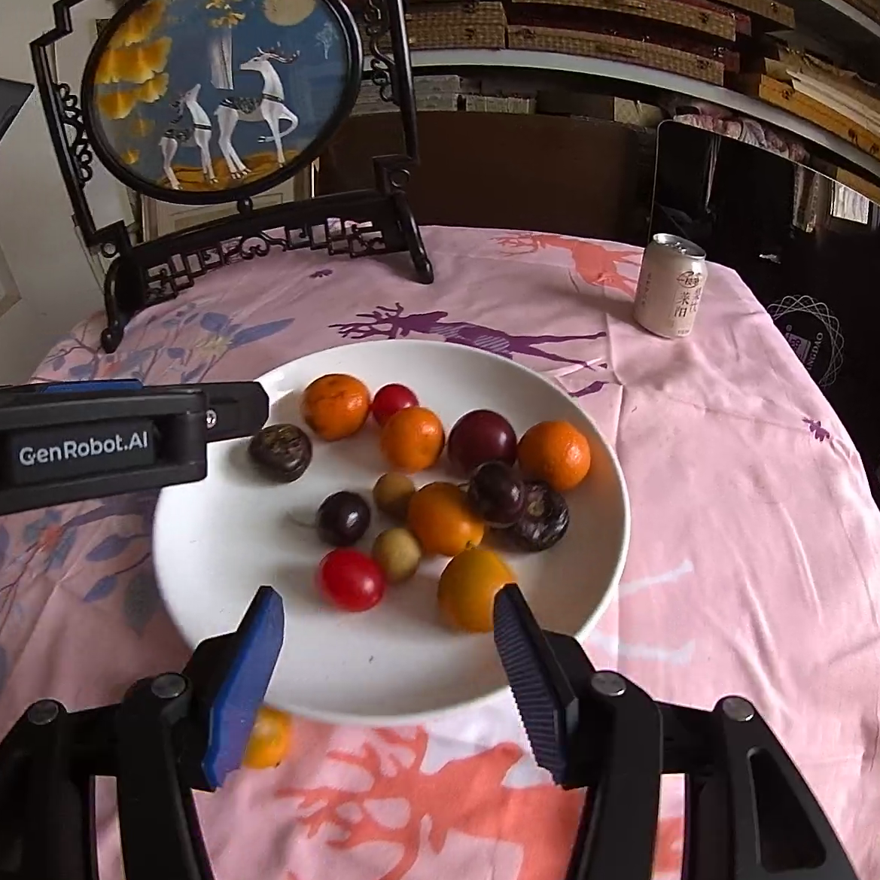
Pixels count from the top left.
> Reading the image from its right edge, does the dark brown fruit at (282, 450) come later than the small orange at (554, 453)?
yes
> If the arm reached for the image centre instead of the dark brown fruit at (282, 450), which way would it need to shift to reach the dark brown fruit at (282, 450), right or left?
left
